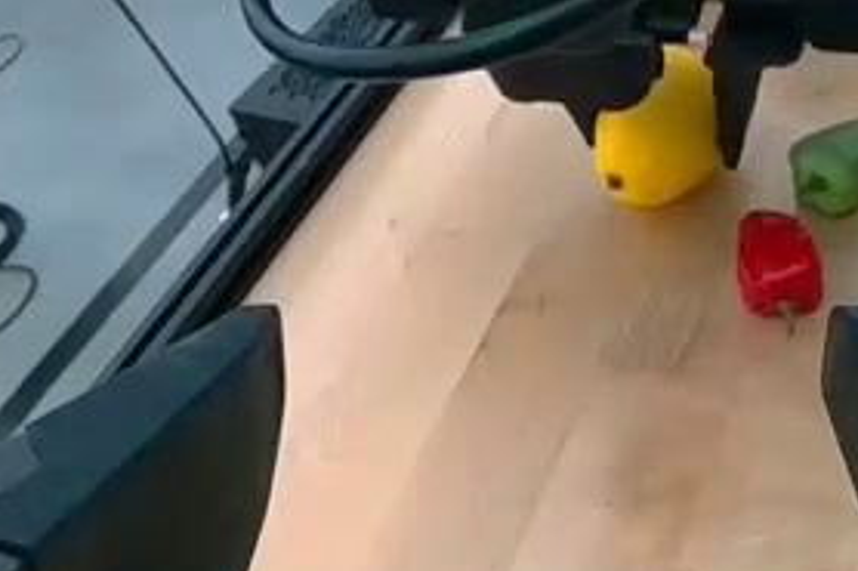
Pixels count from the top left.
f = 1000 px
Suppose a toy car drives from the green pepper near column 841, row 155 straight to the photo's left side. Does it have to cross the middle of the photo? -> yes
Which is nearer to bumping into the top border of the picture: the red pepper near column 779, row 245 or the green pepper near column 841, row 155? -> the green pepper
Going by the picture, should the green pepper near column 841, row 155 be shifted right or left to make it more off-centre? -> right
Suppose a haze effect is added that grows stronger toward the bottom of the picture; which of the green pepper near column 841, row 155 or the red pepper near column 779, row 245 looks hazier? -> the red pepper
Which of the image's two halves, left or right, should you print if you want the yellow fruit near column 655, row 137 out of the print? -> left
